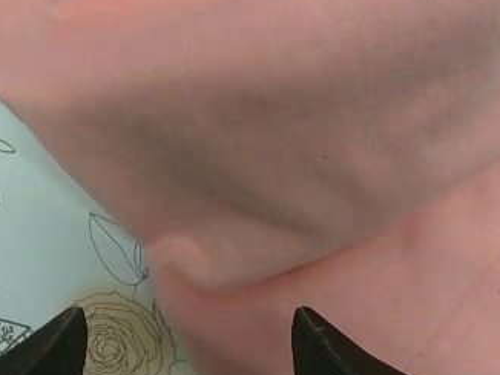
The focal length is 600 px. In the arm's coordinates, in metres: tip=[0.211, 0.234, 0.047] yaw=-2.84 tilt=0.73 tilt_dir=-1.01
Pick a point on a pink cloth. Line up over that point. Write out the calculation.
Pink cloth: pixel (375, 97)
Where the gripper would land: (211, 292)
Offset right in the picture ≈ 0.041 m
Offset up in the picture ≈ 0.052 m
Picture right, in the arm's axes = (cos(yaw), sin(yaw)) = (cos(-2.84), sin(-2.84)) = (-0.955, -0.297)
Picture up, in the arm's axes = (-sin(yaw), cos(yaw)) = (0.297, -0.955)
Move = offset right · picture right + offset up · picture up = 0.041 · (-0.955, -0.297) + 0.052 · (0.297, -0.955) = (-0.024, -0.062) m
Goal = tip + move = (0.211, 0.234) + (-0.024, -0.062) = (0.187, 0.172) m
Length of the move = √((-0.024)² + (-0.062)²) = 0.066 m
Already lined up (within 0.02 m)? 0.066 ≥ 0.02, so no
